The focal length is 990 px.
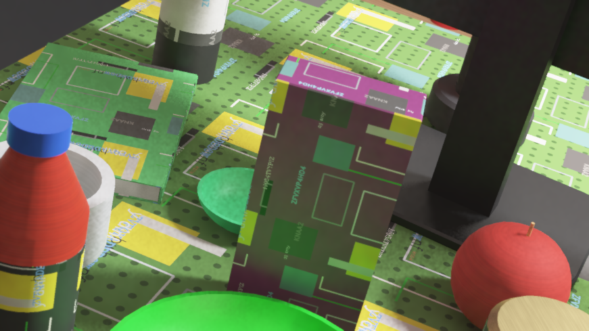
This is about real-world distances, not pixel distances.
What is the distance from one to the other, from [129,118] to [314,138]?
27.9 cm

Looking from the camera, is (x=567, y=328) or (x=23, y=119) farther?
(x=567, y=328)

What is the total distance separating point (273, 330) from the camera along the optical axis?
0.604m

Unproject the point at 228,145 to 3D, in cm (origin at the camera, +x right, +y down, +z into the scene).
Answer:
(-5.6, -1.7, 83.4)

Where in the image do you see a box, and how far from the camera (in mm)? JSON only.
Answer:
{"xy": [325, 188], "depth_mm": 582}

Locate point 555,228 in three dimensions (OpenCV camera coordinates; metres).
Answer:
(0.214, 0.052, 0.814)

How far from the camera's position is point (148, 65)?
89.7 cm

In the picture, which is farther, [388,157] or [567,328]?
[388,157]

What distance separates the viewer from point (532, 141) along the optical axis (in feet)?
3.193

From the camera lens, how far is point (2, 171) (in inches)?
18.75

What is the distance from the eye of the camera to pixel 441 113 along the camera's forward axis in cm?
93.4

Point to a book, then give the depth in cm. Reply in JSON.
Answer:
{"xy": [114, 112], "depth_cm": 80.8}

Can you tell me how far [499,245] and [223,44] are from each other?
450 mm

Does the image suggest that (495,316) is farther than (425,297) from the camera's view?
No

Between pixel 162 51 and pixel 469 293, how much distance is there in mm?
393

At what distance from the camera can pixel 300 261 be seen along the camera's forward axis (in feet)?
1.998

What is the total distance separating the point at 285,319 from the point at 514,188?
0.329 metres

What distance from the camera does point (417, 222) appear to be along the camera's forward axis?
2.543 feet

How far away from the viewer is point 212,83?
3.046 ft
